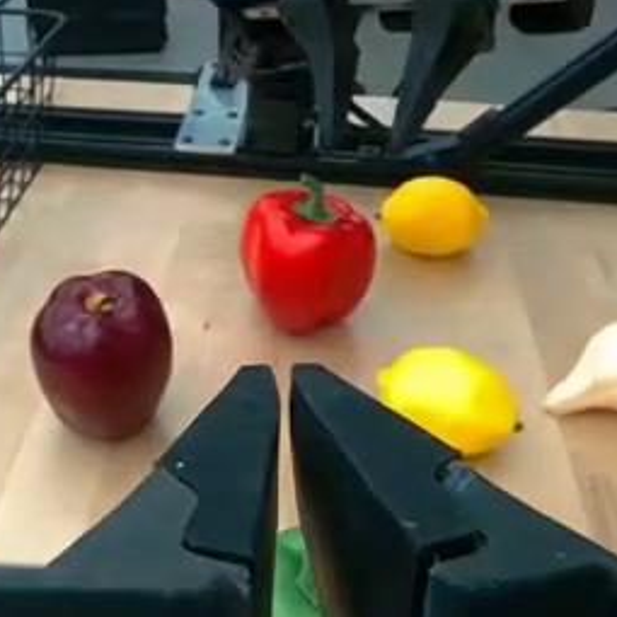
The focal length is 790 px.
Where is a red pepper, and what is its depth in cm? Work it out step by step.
Location: (308, 240)
Opposite edges: (284, 192), (336, 319)
Size in pixels = √((336 − 284)² + (319 − 192)²) = 137 px
Real size ≈ 8.1 cm
Depth = focal length × real size / size in pixels = 790 × 8.1 / 137 = 46.7 cm
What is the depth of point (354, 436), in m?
0.082
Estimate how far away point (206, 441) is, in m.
0.081
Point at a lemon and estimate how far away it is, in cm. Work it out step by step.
Location: (443, 388)
Opposite edges: (396, 359), (512, 433)
Size in pixels = √((512 − 396)² + (433 − 359)²) = 138 px
Real size ≈ 6.6 cm
Depth = focal length × real size / size in pixels = 790 × 6.6 / 138 = 37.8 cm
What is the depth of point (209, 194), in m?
0.617
